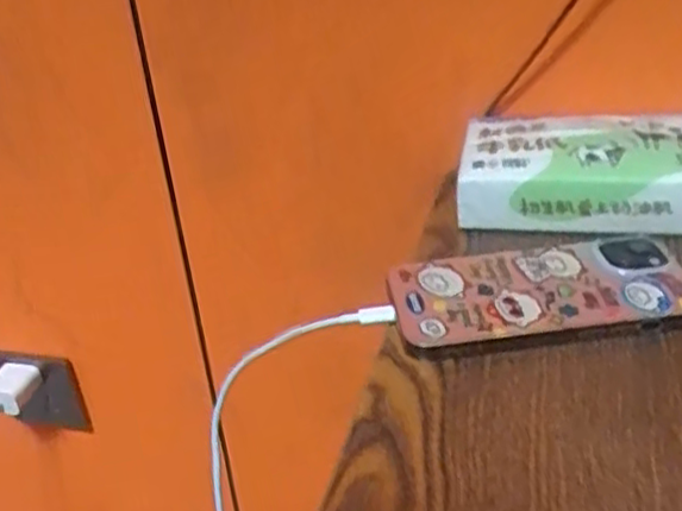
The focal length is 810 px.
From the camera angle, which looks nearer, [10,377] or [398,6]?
[398,6]

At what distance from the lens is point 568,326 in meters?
0.358

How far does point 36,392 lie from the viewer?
790mm

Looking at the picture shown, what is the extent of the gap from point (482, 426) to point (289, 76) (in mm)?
168

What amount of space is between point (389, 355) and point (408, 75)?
7.41 inches

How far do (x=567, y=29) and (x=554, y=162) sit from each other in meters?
0.070

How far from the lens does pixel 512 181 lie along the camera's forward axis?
1.366 ft

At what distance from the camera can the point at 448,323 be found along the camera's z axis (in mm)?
361

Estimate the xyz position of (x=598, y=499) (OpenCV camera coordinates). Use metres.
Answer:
(0.092, 0.087, 0.290)

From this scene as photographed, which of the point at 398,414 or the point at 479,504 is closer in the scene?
the point at 479,504

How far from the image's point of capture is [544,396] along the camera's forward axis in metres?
0.332

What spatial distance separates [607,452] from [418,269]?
125 millimetres

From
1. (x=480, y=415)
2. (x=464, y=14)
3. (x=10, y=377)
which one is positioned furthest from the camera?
(x=10, y=377)

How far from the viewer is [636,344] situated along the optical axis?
35.3 cm

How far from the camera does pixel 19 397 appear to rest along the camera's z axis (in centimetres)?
78.2

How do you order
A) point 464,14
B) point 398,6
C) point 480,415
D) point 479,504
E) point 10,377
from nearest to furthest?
1. point 479,504
2. point 480,415
3. point 398,6
4. point 464,14
5. point 10,377

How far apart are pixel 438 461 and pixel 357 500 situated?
35mm

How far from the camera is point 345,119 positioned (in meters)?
0.452

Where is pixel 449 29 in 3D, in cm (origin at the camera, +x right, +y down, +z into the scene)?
(6.2, -12.9, 46.2)

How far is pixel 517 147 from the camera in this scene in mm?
428

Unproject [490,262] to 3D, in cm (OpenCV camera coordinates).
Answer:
(7.2, 0.3, 39.2)

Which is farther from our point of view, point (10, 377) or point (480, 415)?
point (10, 377)

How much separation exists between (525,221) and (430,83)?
0.124 meters
